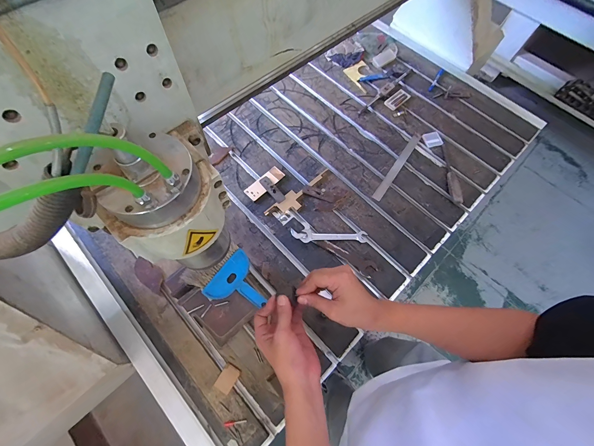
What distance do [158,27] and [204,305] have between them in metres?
0.49

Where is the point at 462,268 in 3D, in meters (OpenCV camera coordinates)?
(0.958, 0.262, 1.539)

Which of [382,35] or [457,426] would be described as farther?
[382,35]

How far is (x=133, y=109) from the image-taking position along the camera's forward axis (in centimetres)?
28.4

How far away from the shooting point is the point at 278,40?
1.681ft

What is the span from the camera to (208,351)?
0.64 m

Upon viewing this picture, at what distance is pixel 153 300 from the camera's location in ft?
2.22

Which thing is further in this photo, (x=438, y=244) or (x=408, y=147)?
(x=408, y=147)

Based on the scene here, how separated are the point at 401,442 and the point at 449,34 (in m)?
1.32

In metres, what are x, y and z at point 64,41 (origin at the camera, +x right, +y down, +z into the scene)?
(-0.183, -0.143, 0.210)

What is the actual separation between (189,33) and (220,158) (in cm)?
48.6

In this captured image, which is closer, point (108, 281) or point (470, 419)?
point (470, 419)

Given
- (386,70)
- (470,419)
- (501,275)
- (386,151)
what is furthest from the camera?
(501,275)

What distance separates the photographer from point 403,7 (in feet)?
3.69

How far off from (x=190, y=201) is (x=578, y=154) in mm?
2577

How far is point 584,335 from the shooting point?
343 millimetres

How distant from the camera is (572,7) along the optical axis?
159.6 centimetres

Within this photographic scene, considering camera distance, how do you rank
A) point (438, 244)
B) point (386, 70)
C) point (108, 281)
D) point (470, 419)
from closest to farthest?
point (470, 419) < point (108, 281) < point (438, 244) < point (386, 70)

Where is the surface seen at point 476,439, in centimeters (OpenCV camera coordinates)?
(17.3, 20.8, 25.7)

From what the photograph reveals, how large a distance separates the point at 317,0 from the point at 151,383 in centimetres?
88.7

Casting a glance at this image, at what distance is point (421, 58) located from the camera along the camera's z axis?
3.537 ft

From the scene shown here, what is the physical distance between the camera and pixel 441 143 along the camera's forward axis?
0.91 m

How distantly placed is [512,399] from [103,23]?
503mm
